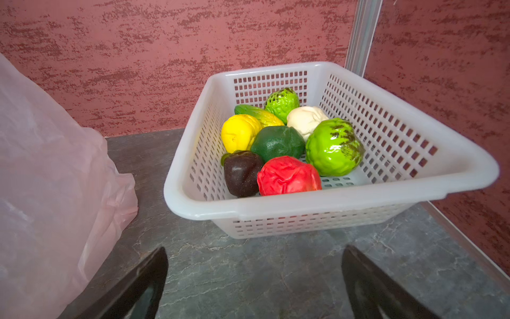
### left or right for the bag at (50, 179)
left

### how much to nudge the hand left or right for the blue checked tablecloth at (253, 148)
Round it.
no blue checked tablecloth in this image

